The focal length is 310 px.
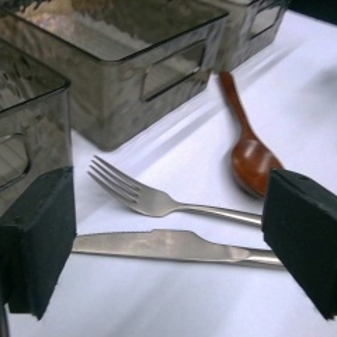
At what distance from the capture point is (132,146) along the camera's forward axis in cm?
24.9

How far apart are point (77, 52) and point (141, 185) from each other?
99mm

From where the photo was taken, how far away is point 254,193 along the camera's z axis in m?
0.221

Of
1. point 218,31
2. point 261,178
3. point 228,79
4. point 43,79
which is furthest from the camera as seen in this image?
point 228,79

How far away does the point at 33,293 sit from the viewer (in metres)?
0.069

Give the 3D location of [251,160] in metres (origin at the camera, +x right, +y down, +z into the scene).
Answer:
(0.062, -0.006, 0.235)

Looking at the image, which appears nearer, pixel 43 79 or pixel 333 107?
pixel 43 79

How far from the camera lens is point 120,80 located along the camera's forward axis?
19.9 cm

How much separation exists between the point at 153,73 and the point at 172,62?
0.082 ft

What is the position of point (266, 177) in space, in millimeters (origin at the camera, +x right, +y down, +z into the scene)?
(69, 7, 225)

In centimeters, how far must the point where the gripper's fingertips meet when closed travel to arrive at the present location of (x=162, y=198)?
10.3

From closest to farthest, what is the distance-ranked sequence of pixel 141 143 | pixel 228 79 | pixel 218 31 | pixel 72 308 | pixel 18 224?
pixel 18 224 < pixel 72 308 < pixel 141 143 < pixel 218 31 < pixel 228 79

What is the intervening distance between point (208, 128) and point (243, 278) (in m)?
0.139

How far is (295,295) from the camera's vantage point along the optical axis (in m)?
0.184

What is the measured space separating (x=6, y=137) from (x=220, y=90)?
9.26 inches

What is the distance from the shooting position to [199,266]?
18.6cm

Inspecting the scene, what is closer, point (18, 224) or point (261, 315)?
point (18, 224)

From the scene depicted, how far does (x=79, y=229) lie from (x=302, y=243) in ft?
0.464

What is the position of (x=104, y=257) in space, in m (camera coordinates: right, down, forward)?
(-0.038, 0.053, 0.179)

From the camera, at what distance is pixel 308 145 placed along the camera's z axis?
28.5cm

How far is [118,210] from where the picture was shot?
20.4cm

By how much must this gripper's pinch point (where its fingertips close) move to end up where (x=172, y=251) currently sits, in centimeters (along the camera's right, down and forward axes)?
(0.2, 4.3, 7.2)

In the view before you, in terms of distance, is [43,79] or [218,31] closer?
[43,79]

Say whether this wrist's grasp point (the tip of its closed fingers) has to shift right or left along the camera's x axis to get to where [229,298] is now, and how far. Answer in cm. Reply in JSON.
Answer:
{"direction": "right", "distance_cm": 3.4}

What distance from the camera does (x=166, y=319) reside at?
16.2 centimetres

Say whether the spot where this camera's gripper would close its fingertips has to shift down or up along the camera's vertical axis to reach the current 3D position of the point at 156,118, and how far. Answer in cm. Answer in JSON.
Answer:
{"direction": "up", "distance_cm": 5.2}

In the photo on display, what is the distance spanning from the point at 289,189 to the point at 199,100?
23.0 centimetres
